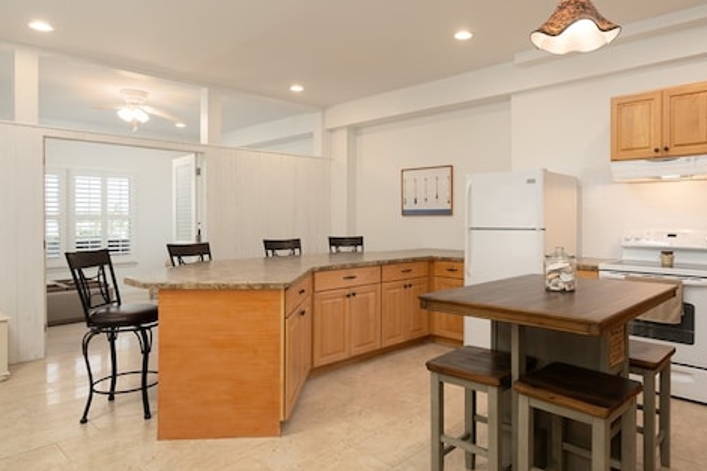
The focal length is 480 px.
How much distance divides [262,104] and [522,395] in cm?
564

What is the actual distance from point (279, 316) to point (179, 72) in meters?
3.41

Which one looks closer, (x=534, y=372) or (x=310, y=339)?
(x=534, y=372)

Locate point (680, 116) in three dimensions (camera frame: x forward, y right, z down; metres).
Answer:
(3.17, 2.33, -0.85)

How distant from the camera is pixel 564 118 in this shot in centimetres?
417

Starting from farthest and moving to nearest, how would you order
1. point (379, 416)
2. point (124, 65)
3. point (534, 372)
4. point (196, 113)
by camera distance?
point (196, 113) > point (124, 65) > point (379, 416) > point (534, 372)

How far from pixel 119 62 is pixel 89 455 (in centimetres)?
361

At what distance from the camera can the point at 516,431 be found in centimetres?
190

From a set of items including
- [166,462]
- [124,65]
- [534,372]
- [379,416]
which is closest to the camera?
[534,372]

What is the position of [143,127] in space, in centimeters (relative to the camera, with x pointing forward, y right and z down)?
(827, -341, -179)

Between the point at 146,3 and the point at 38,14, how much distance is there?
35.6 inches

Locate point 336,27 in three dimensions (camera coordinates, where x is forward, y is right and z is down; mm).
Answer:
(3859, -127, -1669)

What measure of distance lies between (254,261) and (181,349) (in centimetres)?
125

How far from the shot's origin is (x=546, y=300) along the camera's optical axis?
188 cm

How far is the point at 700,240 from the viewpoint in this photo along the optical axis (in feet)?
10.8

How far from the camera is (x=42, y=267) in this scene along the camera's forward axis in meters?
4.58

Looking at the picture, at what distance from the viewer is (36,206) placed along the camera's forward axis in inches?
179

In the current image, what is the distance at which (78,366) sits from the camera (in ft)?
14.1

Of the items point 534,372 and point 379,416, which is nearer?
point 534,372

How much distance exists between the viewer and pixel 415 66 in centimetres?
473

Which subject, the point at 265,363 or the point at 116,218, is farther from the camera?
the point at 116,218

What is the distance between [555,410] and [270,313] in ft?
5.31

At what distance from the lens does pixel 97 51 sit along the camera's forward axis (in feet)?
14.9
